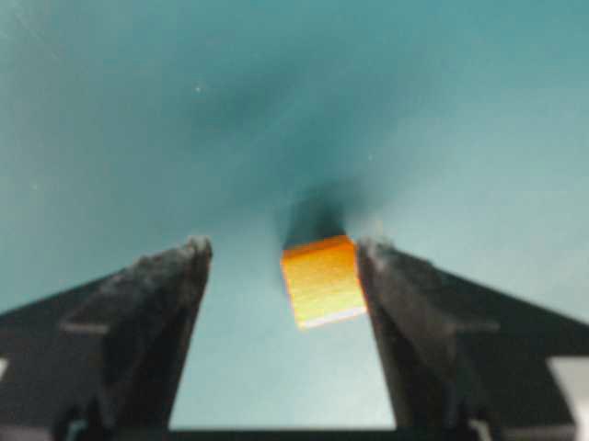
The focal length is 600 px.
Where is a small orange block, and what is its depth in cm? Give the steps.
Position in the image: (317, 268)
Opposite edges: (314, 243), (334, 321)
Size in the image = √((334 - 314)² + (321 - 243)²) = 81 px
Real size ≈ 2.9 cm
Depth = focal length × real size / size in the image = 600 × 2.9 / 81 = 21.5 cm
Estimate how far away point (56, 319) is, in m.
0.094
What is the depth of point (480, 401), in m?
0.078
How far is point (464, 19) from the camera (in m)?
0.218
